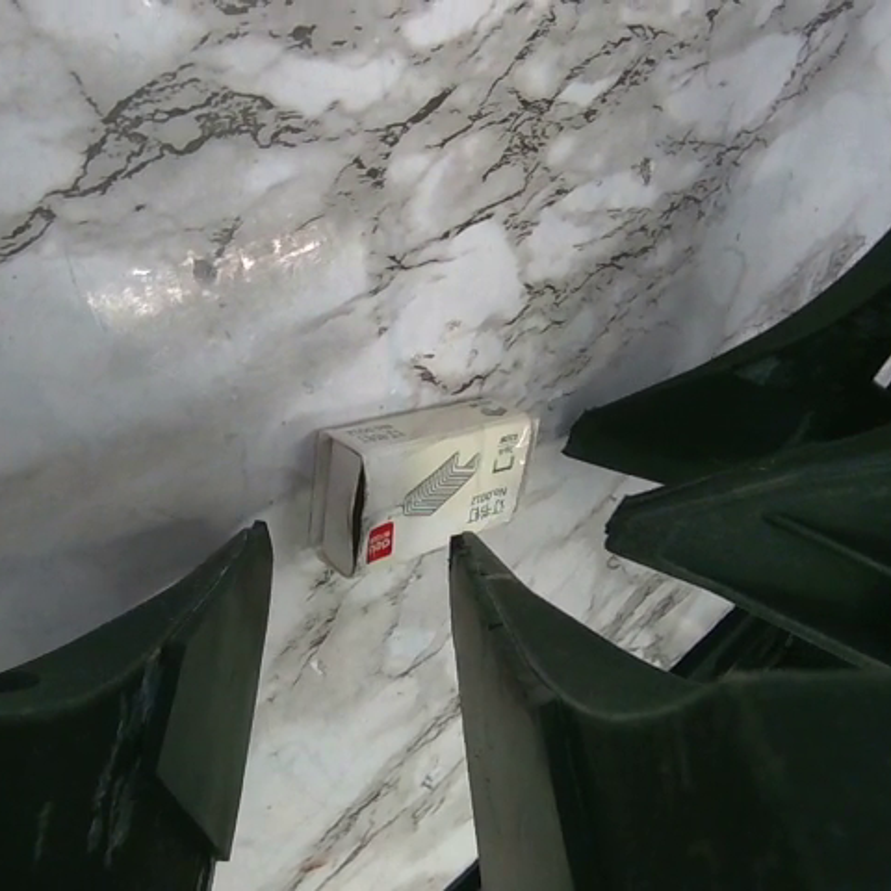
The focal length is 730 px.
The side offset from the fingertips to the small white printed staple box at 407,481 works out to 1.0 cm right.
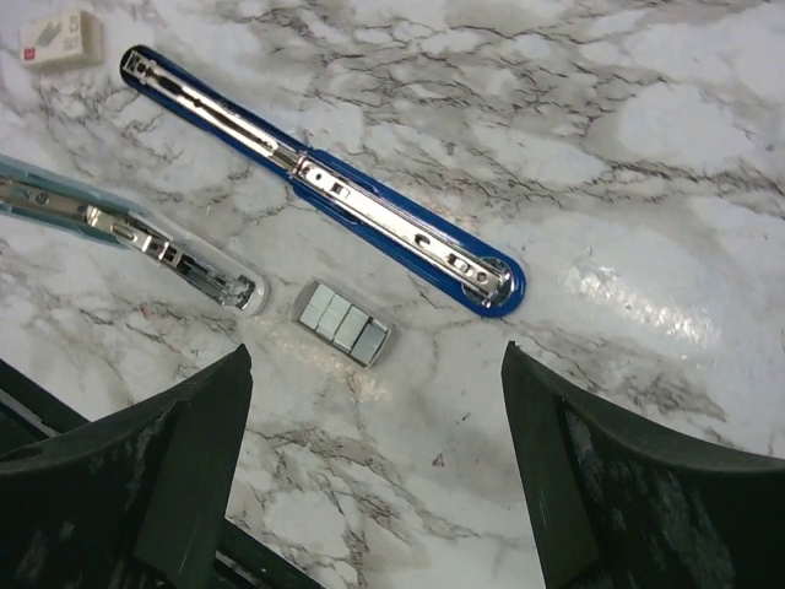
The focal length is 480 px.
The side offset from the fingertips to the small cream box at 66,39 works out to 21.7 cm left.
